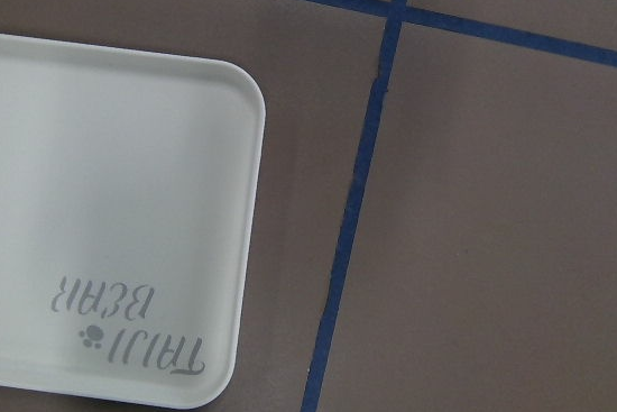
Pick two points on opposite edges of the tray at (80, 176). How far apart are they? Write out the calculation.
Real span ≈ 22.6 cm
Edges: (45, 389), (86, 45)
Apparent span = √((86 − 45)² + (389 − 45)²) = 346 px
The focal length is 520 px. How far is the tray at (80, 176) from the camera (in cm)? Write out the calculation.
Distance from the camera = focal length × real span ÷ apparent span = 520 × 22.6 ÷ 346 = 34.0 cm
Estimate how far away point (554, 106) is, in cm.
33.9
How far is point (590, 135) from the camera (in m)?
0.339
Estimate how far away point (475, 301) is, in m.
0.342
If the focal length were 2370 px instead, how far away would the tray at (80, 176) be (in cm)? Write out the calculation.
Distance from the camera = focal length × real span ÷ apparent span = 2370 × 22.6 ÷ 346 = 154.8 cm
